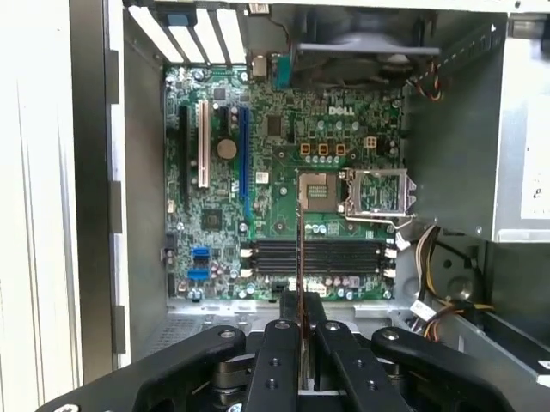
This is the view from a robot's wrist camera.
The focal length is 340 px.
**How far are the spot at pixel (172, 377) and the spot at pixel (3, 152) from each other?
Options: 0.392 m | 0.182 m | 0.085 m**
0.392 m

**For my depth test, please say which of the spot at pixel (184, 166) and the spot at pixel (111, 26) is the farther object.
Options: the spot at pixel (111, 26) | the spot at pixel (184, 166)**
the spot at pixel (184, 166)

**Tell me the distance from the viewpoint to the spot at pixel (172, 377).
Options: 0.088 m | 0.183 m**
0.088 m

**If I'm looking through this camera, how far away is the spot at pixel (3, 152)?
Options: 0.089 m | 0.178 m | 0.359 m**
0.359 m

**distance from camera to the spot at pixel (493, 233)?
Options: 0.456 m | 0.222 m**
0.222 m

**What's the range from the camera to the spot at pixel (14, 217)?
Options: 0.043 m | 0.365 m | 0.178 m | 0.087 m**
0.365 m

